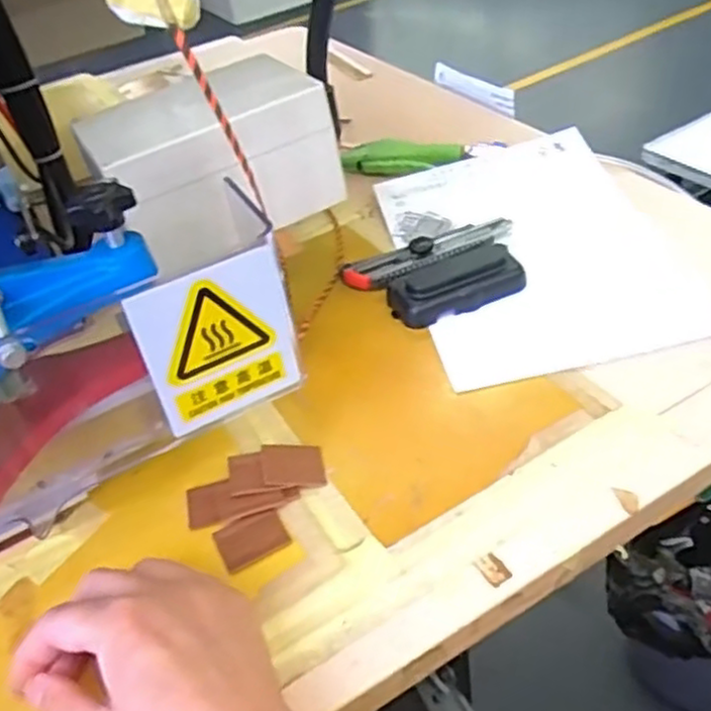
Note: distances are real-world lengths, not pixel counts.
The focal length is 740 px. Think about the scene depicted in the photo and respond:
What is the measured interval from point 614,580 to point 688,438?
22.12 inches

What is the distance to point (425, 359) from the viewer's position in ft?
1.765

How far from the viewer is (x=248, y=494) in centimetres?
45.1

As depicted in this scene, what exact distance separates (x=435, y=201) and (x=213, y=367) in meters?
0.352

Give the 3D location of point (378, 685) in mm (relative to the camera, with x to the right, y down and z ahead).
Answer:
(11, 165, 375)

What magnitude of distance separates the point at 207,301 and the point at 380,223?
1.138 ft

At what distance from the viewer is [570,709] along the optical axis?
3.708 feet

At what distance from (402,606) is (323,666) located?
0.050 metres

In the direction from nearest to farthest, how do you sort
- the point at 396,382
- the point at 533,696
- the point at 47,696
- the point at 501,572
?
1. the point at 47,696
2. the point at 501,572
3. the point at 396,382
4. the point at 533,696

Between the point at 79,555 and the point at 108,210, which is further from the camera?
the point at 79,555

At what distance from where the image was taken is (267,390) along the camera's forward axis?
0.436 metres

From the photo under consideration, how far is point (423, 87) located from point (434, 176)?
242mm

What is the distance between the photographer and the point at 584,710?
1.126 m

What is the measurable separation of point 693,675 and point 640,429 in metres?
0.798

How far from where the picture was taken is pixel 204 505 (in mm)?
451

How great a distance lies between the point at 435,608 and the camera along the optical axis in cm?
39.5

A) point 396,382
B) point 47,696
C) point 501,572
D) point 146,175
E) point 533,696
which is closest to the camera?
point 47,696

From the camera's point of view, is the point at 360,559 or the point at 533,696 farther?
the point at 533,696

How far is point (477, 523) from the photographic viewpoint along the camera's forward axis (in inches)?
16.91

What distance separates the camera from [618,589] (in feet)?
3.102

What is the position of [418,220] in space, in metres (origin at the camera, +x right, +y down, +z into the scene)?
(0.058, -0.124, 0.670)

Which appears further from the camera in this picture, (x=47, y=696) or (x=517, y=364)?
(x=517, y=364)

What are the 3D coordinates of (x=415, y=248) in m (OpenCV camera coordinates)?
(0.051, -0.090, 0.617)
